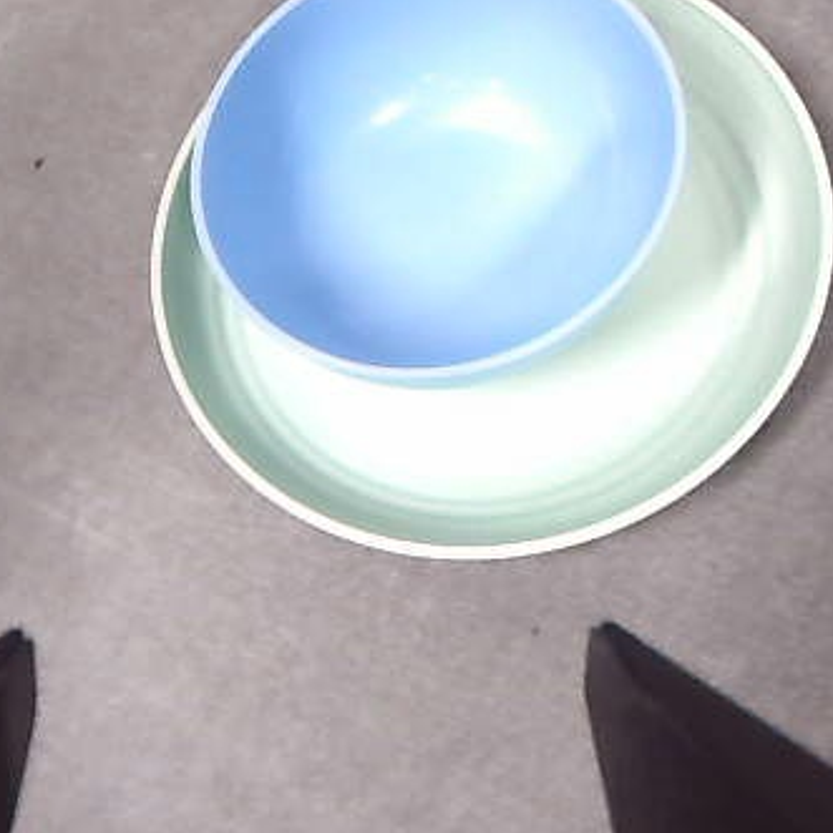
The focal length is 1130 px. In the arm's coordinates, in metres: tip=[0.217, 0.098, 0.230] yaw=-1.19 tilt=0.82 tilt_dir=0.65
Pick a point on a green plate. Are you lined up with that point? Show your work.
Green plate: at (532, 459)
Going straight down, the gripper lands at: (517, 803)
Error right in the image: about 0.012 m
Error up in the image: about 0.094 m
Image right, in the arm's axes = (cos(yaw), sin(yaw)) = (cos(-1.19), sin(-1.19)) = (0.372, -0.928)
Image up, in the arm's axes = (-sin(yaw), cos(yaw)) = (0.928, 0.372)
Move = error right * image right + error up * image up = 0.012 * (0.372, -0.928) + 0.094 * (0.928, 0.372) = (0.092, 0.024) m
New position = tip + move = (0.217, 0.098) + (0.092, 0.024) = (0.309, 0.122) m
Distance to move = sqrt(0.092^2 + 0.024^2) = 0.095 m
Lined up (within 0.02 m)? 0.095 >= 0.02, so no
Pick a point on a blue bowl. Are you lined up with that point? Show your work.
Blue bowl: at (444, 142)
Going straight down, the gripper lands at: (517, 803)
Error right in the image: about -0.010 m
Error up in the image: about 0.206 m
Image right, in the arm's axes = (cos(yaw), sin(yaw)) = (cos(-1.19), sin(-1.19)) = (0.372, -0.928)
Image up, in the arm's axes = (-sin(yaw), cos(yaw)) = (0.928, 0.372)
Move = error right * image right + error up * image up = -0.010 * (0.372, -0.928) + 0.206 * (0.928, 0.372) = (0.187, 0.086) m
New position = tip + move = (0.217, 0.098) + (0.187, 0.086) = (0.404, 0.184) m
Distance to move = sqrt(0.187^2 + 0.086^2) = 0.206 m
Lined up (within 0.02 m)? 0.206 >= 0.02, so no
